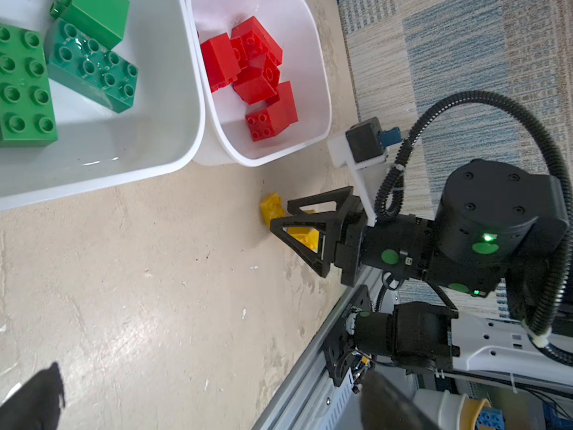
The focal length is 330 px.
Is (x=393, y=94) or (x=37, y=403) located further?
(x=393, y=94)

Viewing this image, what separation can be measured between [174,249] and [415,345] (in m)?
0.375

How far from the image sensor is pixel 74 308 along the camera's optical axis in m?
0.200

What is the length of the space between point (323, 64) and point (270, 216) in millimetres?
199

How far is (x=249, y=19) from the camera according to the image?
1.199ft

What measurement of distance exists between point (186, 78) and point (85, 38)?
75mm

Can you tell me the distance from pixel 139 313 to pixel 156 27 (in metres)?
0.212

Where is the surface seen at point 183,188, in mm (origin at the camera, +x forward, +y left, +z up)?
(298, 100, 24)

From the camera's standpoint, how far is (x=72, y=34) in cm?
19.0

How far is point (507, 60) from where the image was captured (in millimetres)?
667

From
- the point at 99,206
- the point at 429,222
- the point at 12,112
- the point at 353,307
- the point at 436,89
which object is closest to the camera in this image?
the point at 12,112

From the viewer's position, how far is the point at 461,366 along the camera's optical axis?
48.6 cm

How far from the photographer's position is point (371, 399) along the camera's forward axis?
0.327ft

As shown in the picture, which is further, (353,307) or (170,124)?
(353,307)

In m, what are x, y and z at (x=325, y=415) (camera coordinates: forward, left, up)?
(0.502, -0.048, -0.268)

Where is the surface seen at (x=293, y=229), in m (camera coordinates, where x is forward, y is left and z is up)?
(0.414, -0.004, -0.015)

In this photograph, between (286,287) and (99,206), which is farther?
(286,287)

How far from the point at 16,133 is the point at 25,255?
0.072 meters

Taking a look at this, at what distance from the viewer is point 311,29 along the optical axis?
42.6cm

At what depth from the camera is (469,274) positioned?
332 mm

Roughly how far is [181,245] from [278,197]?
6.58 inches

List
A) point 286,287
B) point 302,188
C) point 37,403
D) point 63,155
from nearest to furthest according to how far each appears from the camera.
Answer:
point 37,403 → point 63,155 → point 286,287 → point 302,188

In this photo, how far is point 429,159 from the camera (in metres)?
0.764
